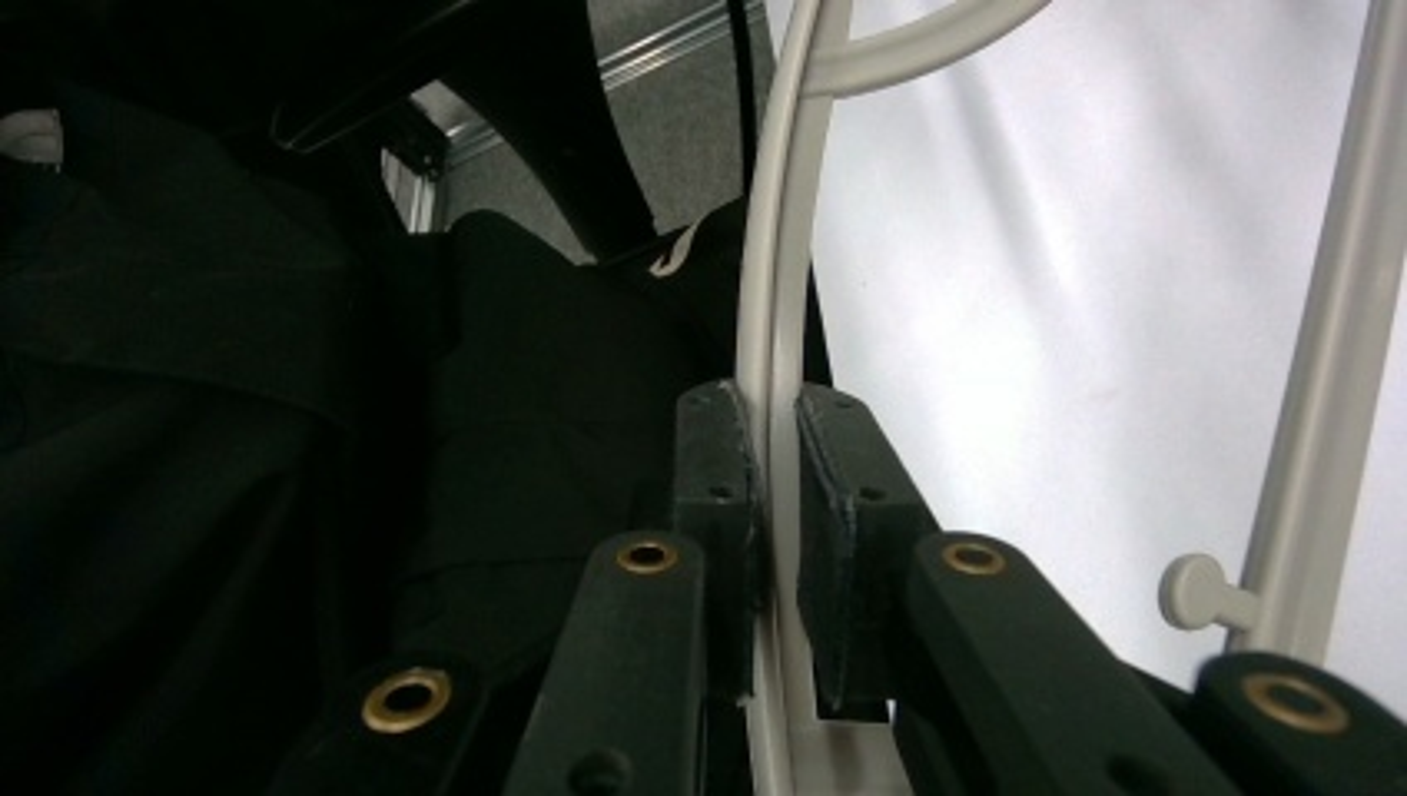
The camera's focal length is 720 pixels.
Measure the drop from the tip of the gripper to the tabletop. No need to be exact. 10 centimeters
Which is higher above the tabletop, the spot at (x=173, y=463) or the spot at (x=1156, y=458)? the spot at (x=173, y=463)
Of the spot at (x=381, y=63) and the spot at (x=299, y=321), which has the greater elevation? the spot at (x=299, y=321)
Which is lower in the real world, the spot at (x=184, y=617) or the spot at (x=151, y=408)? the spot at (x=184, y=617)
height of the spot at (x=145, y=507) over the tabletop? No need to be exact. 9 centimeters
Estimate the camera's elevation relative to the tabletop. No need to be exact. 20 centimeters
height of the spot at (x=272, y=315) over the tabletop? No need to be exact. 7 centimeters
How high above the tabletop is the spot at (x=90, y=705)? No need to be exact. 7 centimeters
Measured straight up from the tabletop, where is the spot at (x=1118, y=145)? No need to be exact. 0 centimeters
